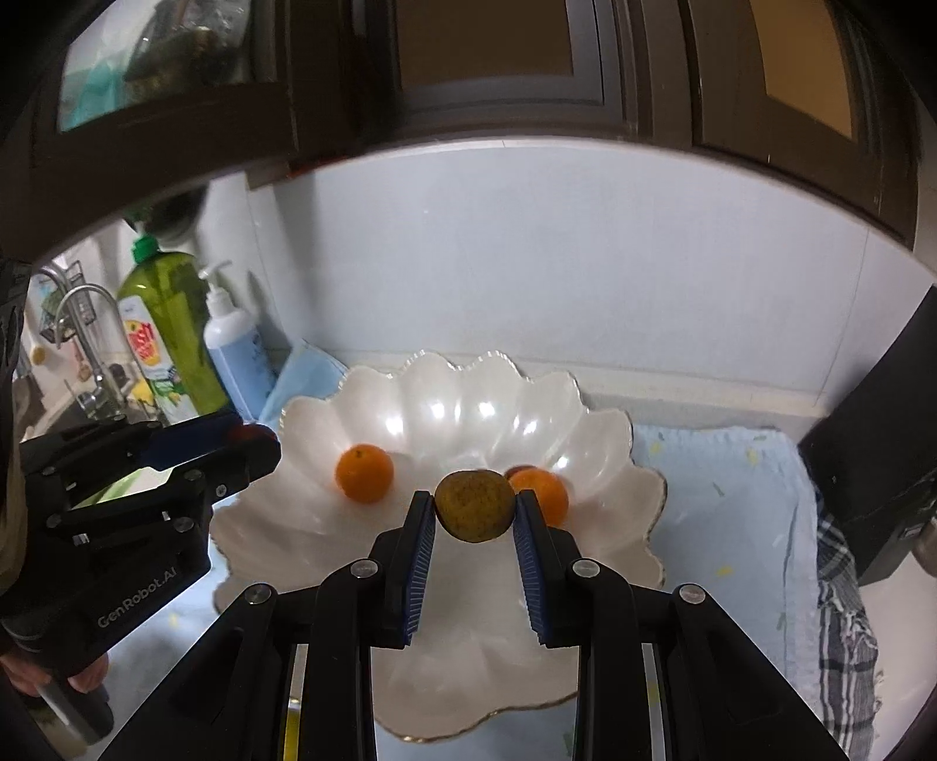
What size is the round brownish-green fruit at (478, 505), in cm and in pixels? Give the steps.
Physical span ≈ 2.6 cm
Endpoints: (435, 509), (516, 503)
Span in the image = √((516 − 435)² + (509 − 503)²) = 81 px
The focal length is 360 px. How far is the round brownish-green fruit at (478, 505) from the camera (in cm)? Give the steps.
Depth = focal length × physical span ÷ span in the image = 360 × 2.6 ÷ 81 = 11.6 cm
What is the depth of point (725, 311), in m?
0.241
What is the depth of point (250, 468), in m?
0.128
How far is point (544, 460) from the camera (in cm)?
27.1
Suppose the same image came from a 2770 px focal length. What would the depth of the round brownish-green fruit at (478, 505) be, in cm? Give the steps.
Depth = focal length × physical span ÷ span in the image = 2770 × 2.6 ÷ 81 = 88.9 cm
